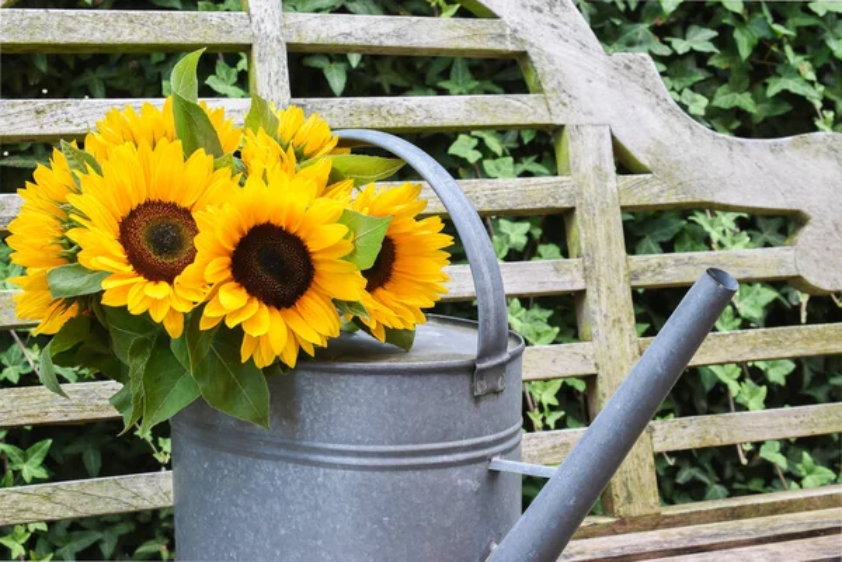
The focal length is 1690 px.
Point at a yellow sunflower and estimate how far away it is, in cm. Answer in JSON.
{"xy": [275, 267], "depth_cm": 102.2}
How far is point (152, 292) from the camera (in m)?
1.008
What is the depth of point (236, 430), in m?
1.073
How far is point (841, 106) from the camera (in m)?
1.887
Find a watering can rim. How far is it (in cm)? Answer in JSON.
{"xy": [413, 366], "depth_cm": 104.0}
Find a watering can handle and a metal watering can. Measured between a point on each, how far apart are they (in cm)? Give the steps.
Watering can handle: at (473, 250), depth ≈ 105.7 cm
Metal watering can: at (413, 434), depth ≈ 104.9 cm
Difference across the image ≈ 12.0 cm
Depth difference = 105.7 − 104.9 = 0.8 cm
Total distance = √(difference across the image² + depth difference²) = √(12.0² + 0.8²) = 12.0 cm
